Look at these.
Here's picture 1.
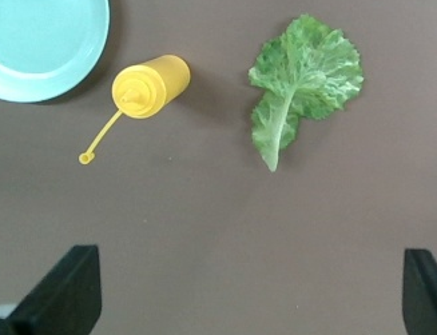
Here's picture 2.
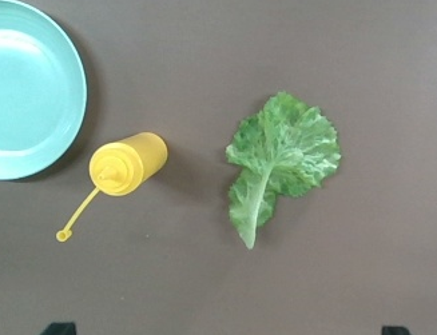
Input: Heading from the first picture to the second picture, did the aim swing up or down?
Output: up
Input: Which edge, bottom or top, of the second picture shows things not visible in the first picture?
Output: top
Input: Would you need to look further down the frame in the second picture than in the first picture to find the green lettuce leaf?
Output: yes
